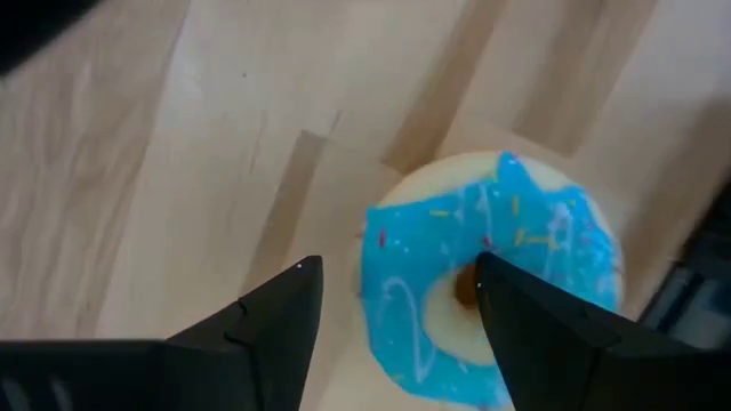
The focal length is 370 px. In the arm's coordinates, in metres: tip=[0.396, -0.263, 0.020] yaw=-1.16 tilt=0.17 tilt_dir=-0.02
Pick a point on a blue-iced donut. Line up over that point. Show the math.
Blue-iced donut: at (523, 218)
Where the gripper would land: (402, 273)
Offset right in the picture ≈ 0.031 m
Offset up in the picture ≈ 0.018 m
Picture right, in the arm's axes = (cos(yaw), sin(yaw)) = (cos(-1.16), sin(-1.16)) = (0.399, -0.917)
Picture up, in the arm's axes = (-sin(yaw), cos(yaw)) = (0.917, 0.399)
Move = offset right × picture right + offset up × picture up = 0.031 × (0.399, -0.917) + 0.018 × (0.917, 0.399) = (0.029, -0.021) m
New position = tip + move = (0.396, -0.263) + (0.029, -0.021) = (0.425, -0.284) m
Length of the move = √(0.029² + (-0.021)²) = 0.036 m
Lined up before the move (within 0.02 m)? 0.036 ≥ 0.02, so no
